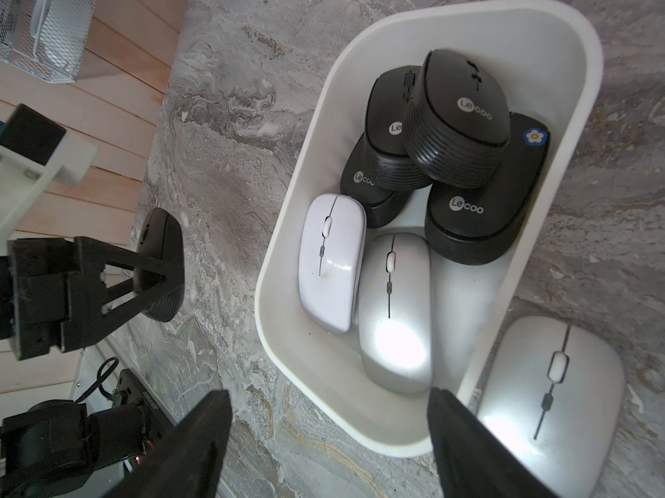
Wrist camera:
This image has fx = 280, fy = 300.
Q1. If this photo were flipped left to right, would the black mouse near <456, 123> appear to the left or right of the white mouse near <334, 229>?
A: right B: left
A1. B

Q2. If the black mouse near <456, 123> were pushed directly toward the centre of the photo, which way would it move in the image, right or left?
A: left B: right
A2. A

